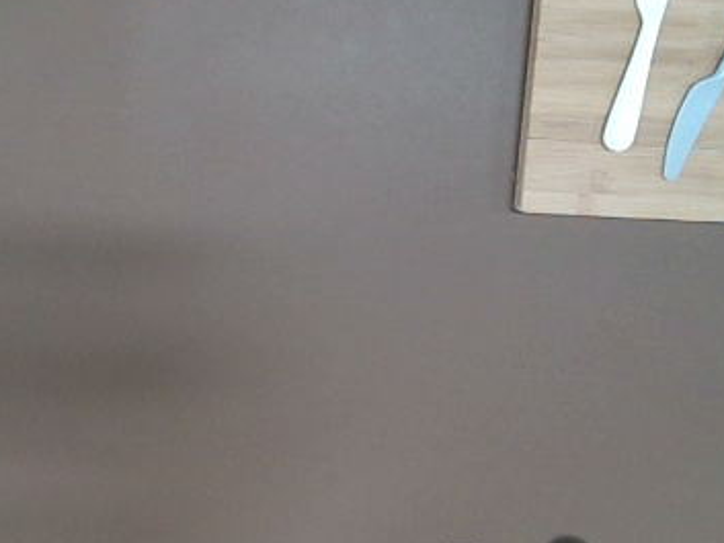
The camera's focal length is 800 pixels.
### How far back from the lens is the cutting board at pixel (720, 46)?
The cutting board at pixel (720, 46) sits about 24.1 inches away.

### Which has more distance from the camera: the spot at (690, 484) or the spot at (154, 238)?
The more distant is the spot at (690, 484).

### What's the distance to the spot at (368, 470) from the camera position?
It's 25.5 inches away.

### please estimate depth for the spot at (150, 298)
The camera is 23.5 inches from the spot at (150, 298).

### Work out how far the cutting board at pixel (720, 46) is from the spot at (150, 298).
The distance is about 18.1 inches.

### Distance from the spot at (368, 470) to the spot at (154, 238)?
Around 9.9 inches.

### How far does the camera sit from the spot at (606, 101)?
I'd estimate 23.9 inches.

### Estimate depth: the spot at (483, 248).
It's roughly 24.7 inches from the lens.

